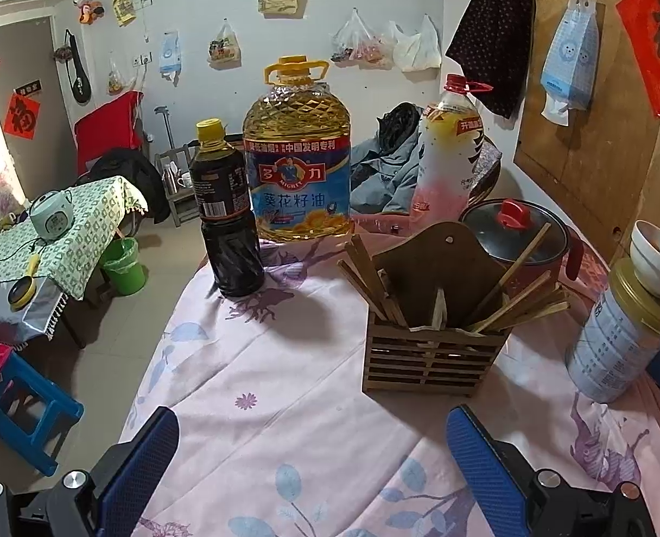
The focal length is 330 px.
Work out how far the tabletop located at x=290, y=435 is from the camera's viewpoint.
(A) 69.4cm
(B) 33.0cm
(B) 33.0cm

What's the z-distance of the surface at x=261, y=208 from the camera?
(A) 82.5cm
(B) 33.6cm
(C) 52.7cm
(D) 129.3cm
(C) 52.7cm

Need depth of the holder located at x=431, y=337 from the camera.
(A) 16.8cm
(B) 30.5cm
(B) 30.5cm

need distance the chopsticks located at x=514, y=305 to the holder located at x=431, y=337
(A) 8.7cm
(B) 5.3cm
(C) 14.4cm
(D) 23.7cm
(A) 8.7cm

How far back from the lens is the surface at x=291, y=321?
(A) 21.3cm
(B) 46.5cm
(B) 46.5cm

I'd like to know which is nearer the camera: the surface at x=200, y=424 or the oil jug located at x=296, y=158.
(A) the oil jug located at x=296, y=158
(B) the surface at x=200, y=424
(B) the surface at x=200, y=424

